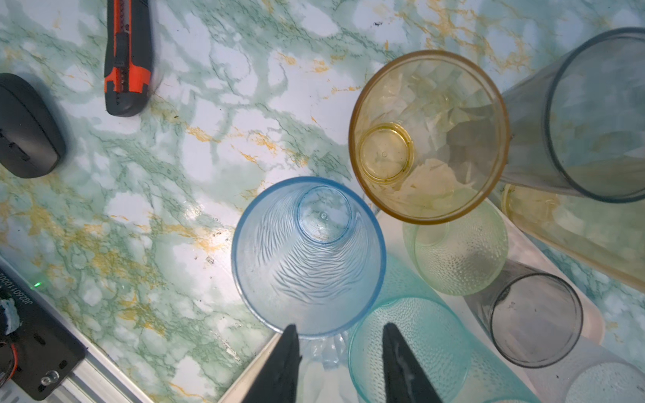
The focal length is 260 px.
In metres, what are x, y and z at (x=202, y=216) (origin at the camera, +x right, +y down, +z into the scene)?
(-0.128, 0.014, 0.287)

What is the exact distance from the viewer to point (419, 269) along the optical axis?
194 millimetres

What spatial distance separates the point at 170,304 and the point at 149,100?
208mm

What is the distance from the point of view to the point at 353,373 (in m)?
0.169

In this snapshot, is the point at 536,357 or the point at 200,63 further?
the point at 200,63

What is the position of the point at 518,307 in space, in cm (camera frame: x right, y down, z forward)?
(15.8, 8.0, 19.8)

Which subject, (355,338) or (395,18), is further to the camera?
(395,18)

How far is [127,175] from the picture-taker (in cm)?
28.8

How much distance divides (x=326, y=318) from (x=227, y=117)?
0.709ft

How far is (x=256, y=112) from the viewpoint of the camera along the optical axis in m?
0.271

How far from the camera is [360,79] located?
0.851ft

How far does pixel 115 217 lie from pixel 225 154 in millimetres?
138

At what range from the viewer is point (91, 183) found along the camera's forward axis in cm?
29.2

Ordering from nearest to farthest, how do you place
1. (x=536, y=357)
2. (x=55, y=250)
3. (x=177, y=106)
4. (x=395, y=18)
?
(x=536, y=357), (x=395, y=18), (x=177, y=106), (x=55, y=250)

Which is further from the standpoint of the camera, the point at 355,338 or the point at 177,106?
the point at 177,106

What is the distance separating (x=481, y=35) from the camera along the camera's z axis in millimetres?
246

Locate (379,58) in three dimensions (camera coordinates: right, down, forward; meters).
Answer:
(0.060, -0.139, 0.255)

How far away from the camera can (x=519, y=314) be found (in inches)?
7.84

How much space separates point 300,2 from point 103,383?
1.467 feet

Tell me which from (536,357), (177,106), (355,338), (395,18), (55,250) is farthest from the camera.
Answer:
(55,250)

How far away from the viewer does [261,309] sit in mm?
146

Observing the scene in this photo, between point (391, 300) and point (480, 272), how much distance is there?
0.272 feet

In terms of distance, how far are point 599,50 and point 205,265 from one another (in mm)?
352
